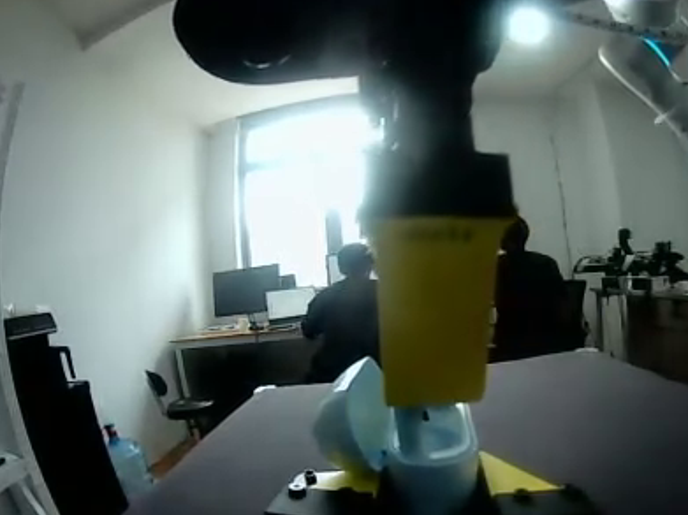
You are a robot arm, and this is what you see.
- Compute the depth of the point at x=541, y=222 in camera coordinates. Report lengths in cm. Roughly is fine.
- 262cm from the camera.
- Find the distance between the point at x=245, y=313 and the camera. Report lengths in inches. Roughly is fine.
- Approximately 102in.
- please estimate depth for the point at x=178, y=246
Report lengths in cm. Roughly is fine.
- Depth: 256cm.
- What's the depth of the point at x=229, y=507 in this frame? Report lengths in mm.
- Around 275mm.
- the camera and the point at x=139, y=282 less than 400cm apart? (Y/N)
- Y
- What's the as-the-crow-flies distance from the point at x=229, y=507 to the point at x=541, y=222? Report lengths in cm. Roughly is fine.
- Roughly 292cm.
